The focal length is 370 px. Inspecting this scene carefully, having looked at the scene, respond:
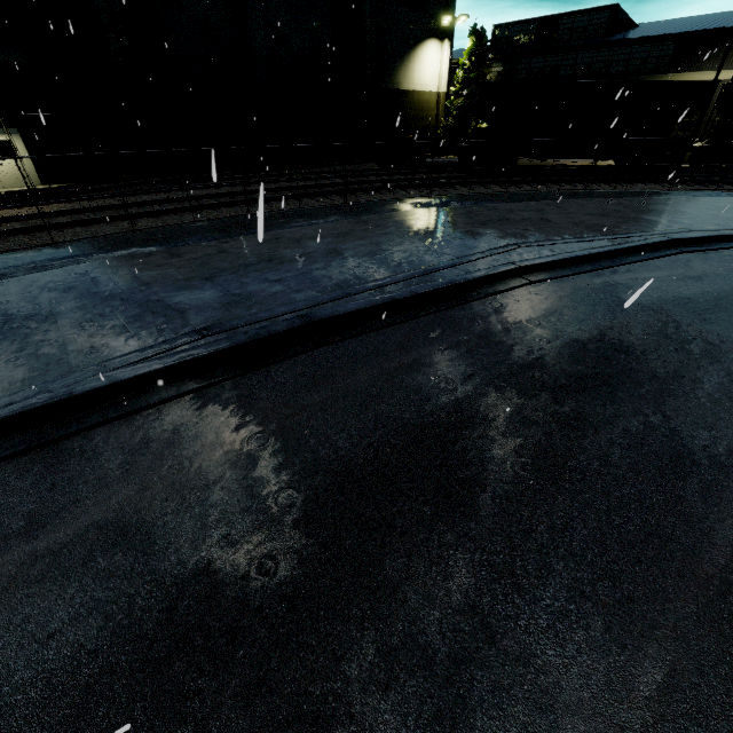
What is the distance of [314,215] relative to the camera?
43.2 ft

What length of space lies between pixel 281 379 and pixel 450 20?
4022 cm

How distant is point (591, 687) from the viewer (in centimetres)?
230

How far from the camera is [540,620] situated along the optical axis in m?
2.61

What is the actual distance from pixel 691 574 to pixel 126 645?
4.20 metres

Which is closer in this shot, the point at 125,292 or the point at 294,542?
the point at 294,542

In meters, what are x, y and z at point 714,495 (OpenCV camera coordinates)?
(3.28, 1.22, 3.46)

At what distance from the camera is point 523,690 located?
2.29 metres

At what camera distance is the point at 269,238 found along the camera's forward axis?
32.9ft

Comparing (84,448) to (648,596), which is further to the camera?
(84,448)

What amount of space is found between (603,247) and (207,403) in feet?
31.9

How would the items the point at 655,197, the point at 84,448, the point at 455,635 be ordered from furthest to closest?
the point at 655,197 > the point at 84,448 > the point at 455,635

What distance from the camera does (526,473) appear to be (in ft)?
12.1

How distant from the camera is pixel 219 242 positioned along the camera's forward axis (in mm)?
9766

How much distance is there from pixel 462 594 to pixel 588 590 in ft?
3.15

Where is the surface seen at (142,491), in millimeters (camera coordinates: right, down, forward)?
(-2157, 1208, 3531)

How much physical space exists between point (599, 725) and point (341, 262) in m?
7.85

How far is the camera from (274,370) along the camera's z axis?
5.23m

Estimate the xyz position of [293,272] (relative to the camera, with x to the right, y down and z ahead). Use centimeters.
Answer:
(-155, -202, 783)

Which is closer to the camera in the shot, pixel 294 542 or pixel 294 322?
pixel 294 542

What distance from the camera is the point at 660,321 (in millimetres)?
6426

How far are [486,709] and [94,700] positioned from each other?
2.40m

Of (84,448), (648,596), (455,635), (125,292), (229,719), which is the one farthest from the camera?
(125,292)
